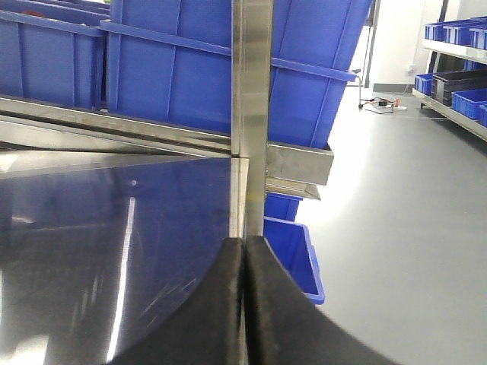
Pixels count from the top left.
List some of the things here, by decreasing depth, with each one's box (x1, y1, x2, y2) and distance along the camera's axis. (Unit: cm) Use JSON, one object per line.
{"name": "blue plastic bin", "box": [264, 217, 325, 304], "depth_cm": 123.8}
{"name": "blue plastic bin", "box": [0, 0, 106, 109], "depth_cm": 70.5}
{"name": "blue plastic bin", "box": [101, 0, 371, 148], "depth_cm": 70.5}
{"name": "metal shelving rack", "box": [0, 0, 333, 236], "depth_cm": 68.0}

